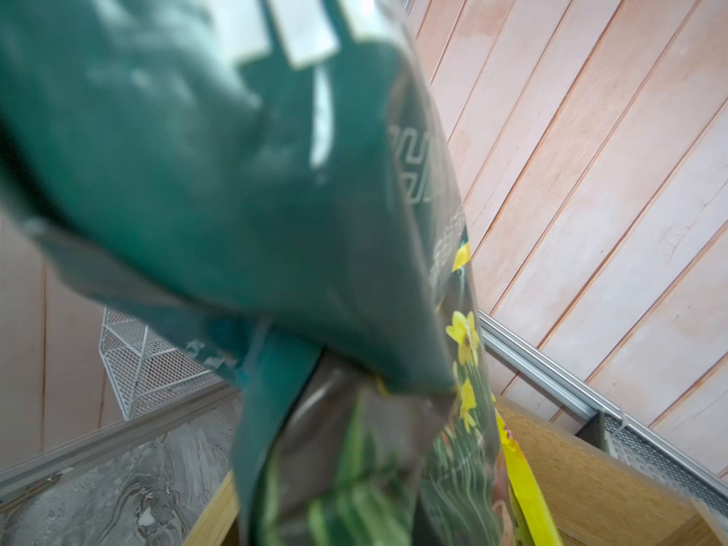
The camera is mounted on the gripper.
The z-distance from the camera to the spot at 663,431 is 379 millimetres.
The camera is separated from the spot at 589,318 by 418 millimetres.
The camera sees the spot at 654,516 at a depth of 234 millimetres.
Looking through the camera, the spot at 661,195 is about 369 millimetres away.
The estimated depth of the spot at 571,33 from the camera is 400 millimetres.
